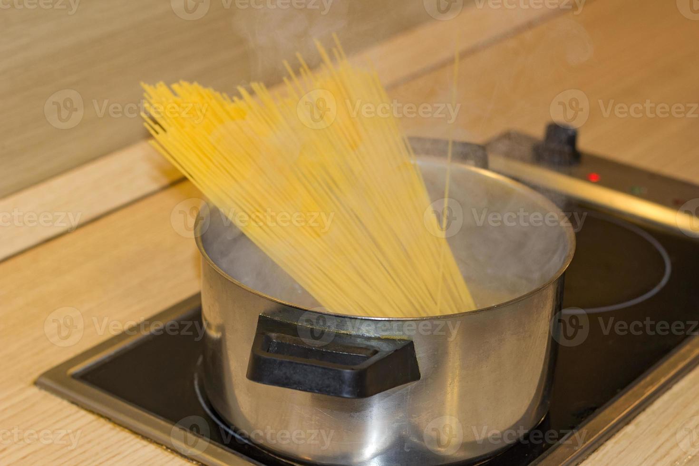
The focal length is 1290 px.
Prompt: Could you work out the distance between the stove control knob @ (558, 146) and the black pot handle @ (328, 360) in centimeters?
Response: 41.5

Prompt: How wide is the dry spaghetti where the fingers would close on it in centimeters?
Response: 10.6

Prompt: How wide does the stove control knob measure in centimeters?
Response: 3.5

Prompt: Determine the length of the black pot handle @ (328, 360). Use centimeters.
Response: 7.9

Prompt: Estimate depth: the black pot handle @ (328, 360). Use centimeters.
Response: 60.9

Prompt: Which is farther out, the stove control knob or the dry spaghetti?
Response: stove control knob

